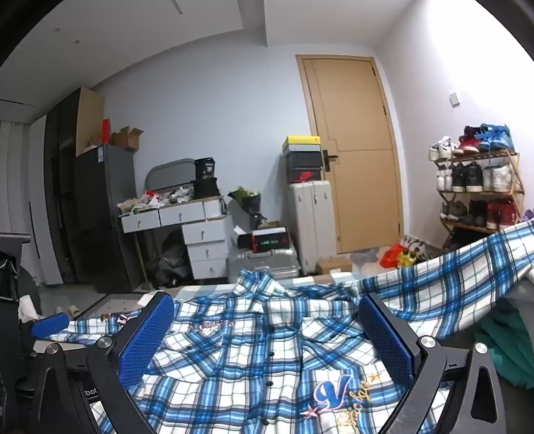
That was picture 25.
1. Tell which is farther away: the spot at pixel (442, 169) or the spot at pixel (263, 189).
The spot at pixel (263, 189)
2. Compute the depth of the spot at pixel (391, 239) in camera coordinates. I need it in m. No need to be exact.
About 2.0 m
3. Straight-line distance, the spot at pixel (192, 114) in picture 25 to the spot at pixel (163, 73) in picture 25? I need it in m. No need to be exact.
About 0.7 m
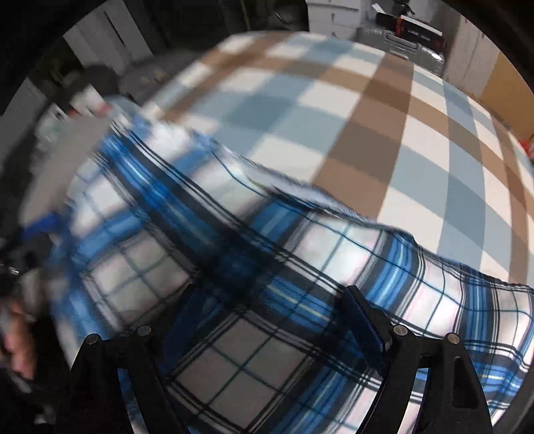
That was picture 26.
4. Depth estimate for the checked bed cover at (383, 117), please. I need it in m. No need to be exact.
About 0.2 m
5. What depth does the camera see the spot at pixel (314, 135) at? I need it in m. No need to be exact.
About 0.2 m
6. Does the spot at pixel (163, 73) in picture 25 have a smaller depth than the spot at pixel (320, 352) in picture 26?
Nope
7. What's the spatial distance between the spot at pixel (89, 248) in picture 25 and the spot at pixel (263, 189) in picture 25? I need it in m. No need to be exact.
About 1.8 m
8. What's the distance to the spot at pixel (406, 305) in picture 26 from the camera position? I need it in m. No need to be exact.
About 0.1 m
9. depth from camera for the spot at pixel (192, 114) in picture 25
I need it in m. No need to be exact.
About 1.9 m
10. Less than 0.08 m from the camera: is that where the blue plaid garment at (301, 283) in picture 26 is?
Nope
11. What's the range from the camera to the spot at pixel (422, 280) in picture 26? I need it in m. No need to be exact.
About 0.1 m
